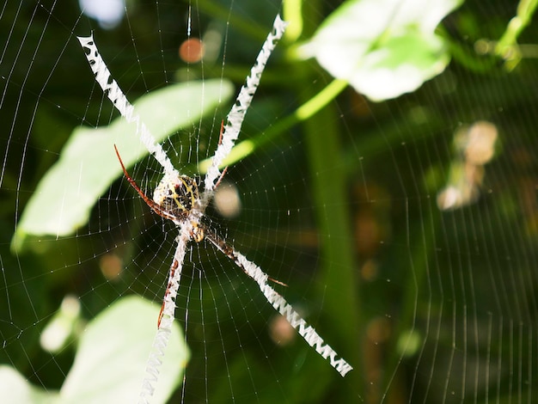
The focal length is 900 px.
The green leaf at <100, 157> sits 205 mm from the camera.
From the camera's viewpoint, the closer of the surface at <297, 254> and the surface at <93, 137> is the surface at <93, 137>.
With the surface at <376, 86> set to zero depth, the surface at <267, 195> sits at 63 mm.
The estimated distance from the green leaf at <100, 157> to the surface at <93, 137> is 6 mm.
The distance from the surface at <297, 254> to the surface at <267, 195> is 24 mm.
